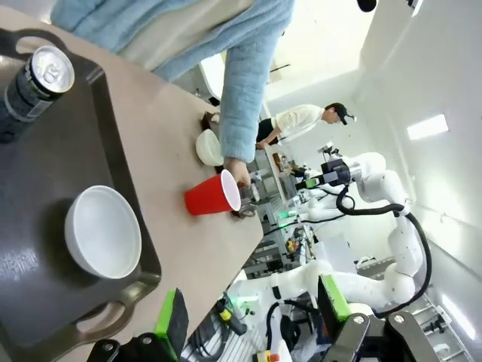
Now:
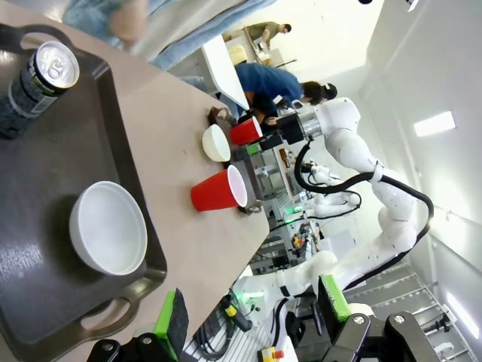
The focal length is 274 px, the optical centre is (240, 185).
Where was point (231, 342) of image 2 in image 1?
[226, 345]
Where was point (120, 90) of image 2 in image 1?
[115, 95]
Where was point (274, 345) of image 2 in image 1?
[269, 349]
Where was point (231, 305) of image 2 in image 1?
[226, 309]
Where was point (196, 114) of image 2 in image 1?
[189, 118]
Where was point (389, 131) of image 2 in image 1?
[383, 135]
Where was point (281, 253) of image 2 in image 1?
[275, 257]
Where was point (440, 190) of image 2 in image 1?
[433, 192]
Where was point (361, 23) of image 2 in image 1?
[354, 27]
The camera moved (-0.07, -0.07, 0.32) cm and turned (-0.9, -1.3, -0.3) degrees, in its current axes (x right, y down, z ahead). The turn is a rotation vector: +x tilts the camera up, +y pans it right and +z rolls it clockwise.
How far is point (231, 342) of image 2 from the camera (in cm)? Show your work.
Match in image 1: (226, 345)
Lens distortion: too large to triangulate
Depth ≈ 82.7 cm
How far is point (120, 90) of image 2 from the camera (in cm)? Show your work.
Match in image 1: (115, 95)
Lens distortion: too large to triangulate
Depth ≈ 46.5 cm
